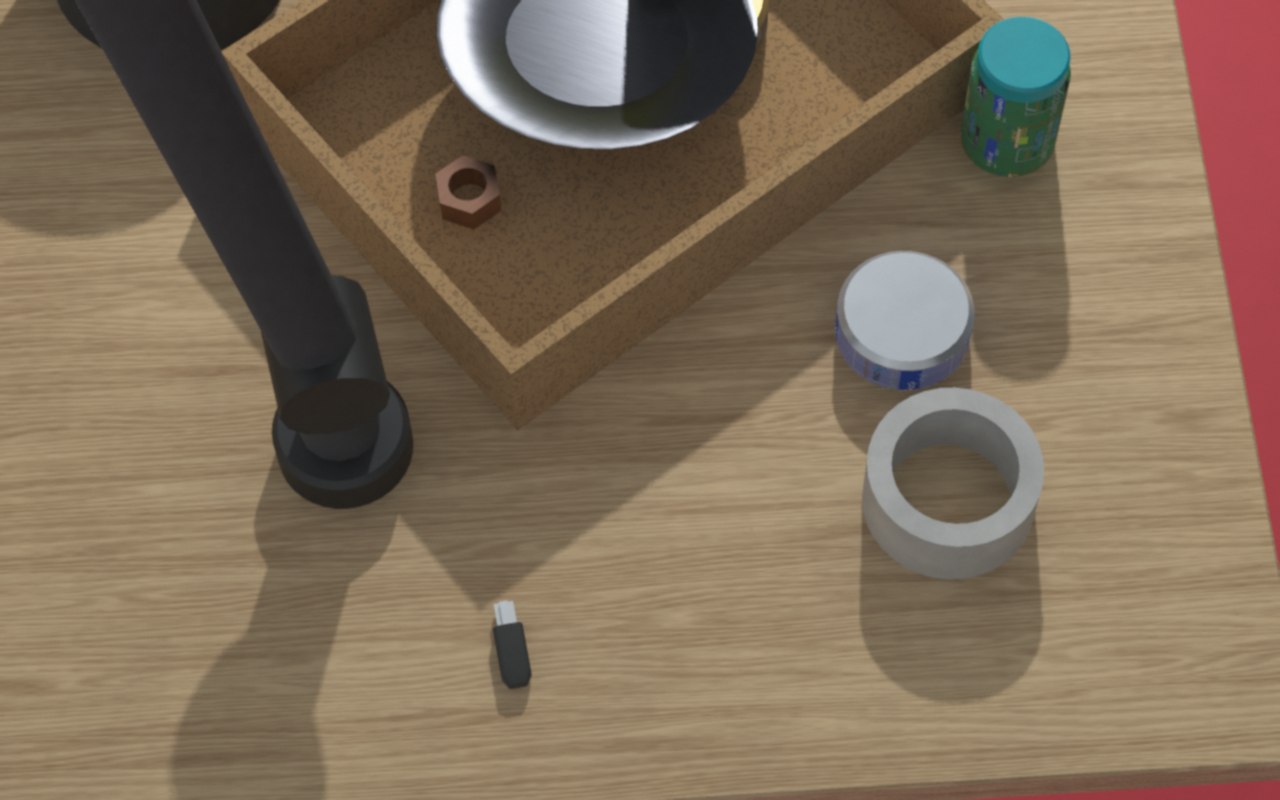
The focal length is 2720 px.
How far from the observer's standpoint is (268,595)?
163.3 centimetres

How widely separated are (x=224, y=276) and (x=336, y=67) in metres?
0.171

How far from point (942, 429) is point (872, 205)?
0.584 feet

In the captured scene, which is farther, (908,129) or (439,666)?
(908,129)

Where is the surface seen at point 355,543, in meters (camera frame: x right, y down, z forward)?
(-0.173, 0.087, 1.648)

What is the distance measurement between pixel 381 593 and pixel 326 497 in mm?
67

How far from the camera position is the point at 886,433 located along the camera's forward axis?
1.625 meters

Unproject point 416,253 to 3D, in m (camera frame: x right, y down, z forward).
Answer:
(-0.136, -0.089, 1.655)

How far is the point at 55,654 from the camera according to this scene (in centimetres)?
161.7

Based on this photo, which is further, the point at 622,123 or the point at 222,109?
the point at 622,123

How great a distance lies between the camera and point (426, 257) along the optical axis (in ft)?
5.425

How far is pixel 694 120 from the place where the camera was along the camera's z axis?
1.704 m

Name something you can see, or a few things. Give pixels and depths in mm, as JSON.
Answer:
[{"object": "can", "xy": [904, 320], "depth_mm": 1675}, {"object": "plug", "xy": [511, 647], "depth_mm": 1602}]

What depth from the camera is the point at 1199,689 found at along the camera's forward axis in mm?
1599

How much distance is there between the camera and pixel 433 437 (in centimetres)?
168.1

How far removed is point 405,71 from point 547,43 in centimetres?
10.9

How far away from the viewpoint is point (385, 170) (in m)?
1.768

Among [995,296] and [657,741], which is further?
[995,296]
